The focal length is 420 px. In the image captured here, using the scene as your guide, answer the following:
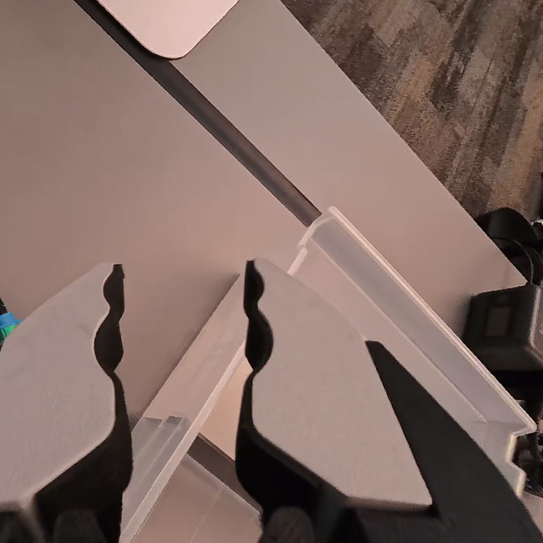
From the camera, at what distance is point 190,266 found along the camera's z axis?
0.303m

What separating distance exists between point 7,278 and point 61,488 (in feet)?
0.694

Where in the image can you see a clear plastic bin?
(408, 358)

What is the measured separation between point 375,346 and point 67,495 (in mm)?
70

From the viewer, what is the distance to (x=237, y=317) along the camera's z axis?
0.863 ft

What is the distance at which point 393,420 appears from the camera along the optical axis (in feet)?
0.262

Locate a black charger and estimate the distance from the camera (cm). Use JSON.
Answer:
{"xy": [521, 331], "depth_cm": 43.5}

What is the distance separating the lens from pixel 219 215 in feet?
1.077

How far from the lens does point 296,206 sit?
37.9 centimetres

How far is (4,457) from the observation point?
60mm

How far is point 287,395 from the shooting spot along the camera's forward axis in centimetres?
8.1

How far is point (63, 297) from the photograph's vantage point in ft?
0.327

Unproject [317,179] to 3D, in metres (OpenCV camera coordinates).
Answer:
(0.037, -0.083, 0.402)

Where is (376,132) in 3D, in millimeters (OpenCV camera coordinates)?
(100, -140, 468)
